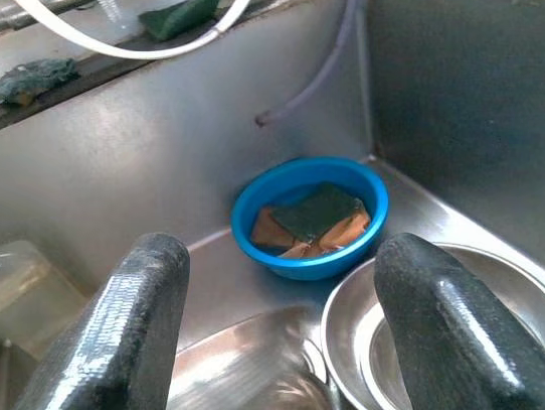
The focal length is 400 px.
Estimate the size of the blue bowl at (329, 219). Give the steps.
Actual span ≈ 15.5 cm
Endpoints: (231, 219), (385, 219)
Span in pixels = 385 - 231 = 154 px
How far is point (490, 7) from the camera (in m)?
0.273
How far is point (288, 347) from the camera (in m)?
0.357
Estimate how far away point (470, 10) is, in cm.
28.8
